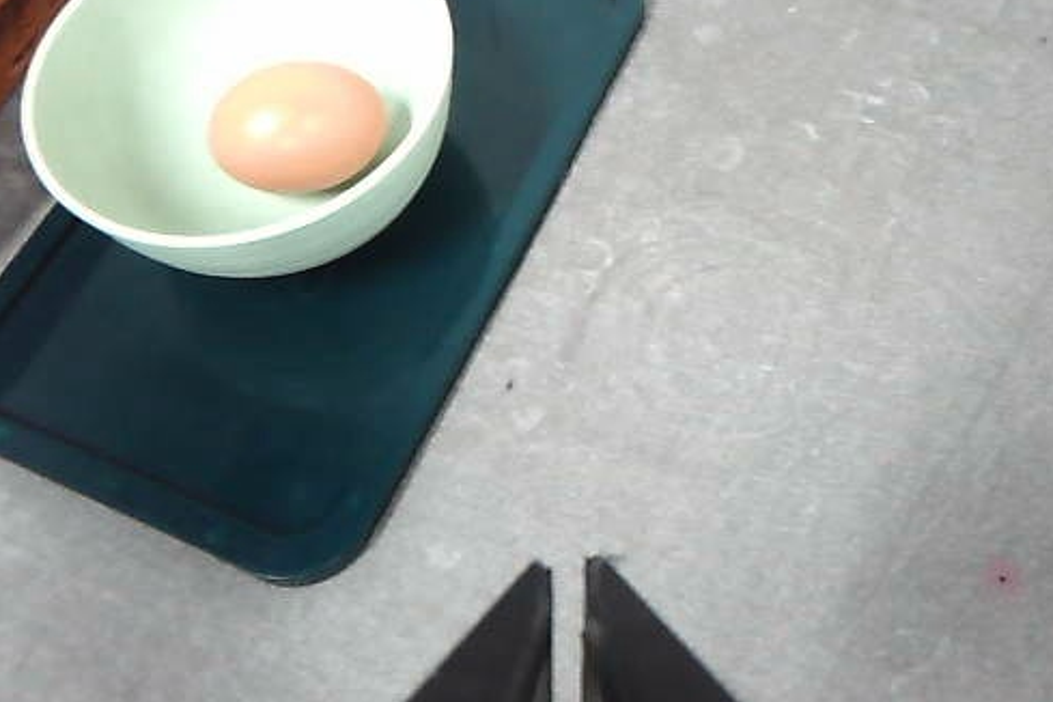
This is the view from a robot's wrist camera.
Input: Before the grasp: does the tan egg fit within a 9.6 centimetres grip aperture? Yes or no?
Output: Yes.
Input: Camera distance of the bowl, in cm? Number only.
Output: 35.0
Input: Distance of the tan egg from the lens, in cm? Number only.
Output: 31.4
